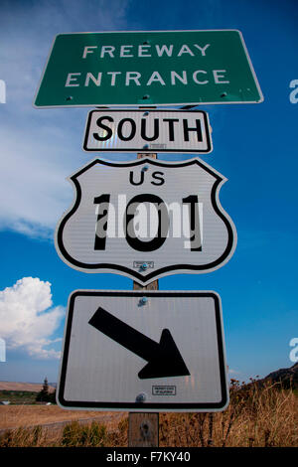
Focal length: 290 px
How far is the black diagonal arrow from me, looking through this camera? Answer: 3.7ft
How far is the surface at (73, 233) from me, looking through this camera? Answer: 4.4ft
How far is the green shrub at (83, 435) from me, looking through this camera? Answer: 16.7ft
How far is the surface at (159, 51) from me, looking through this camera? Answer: 7.0ft
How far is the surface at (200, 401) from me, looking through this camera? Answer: 3.5ft
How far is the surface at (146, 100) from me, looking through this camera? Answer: 6.1ft
